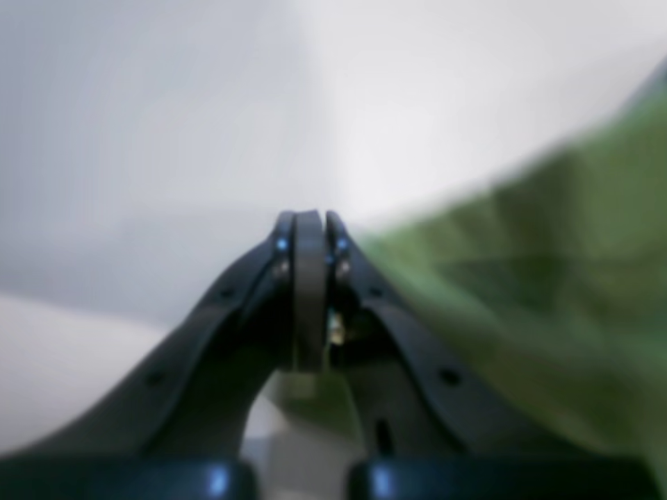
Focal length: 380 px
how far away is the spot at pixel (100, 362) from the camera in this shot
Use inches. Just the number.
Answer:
4.7
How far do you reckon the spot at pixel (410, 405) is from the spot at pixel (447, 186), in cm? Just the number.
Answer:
7.7
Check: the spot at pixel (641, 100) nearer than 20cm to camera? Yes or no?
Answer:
Yes
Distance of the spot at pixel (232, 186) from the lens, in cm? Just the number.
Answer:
12.1
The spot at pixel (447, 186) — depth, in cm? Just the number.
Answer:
12.1
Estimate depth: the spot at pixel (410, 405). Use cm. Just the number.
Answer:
6.4
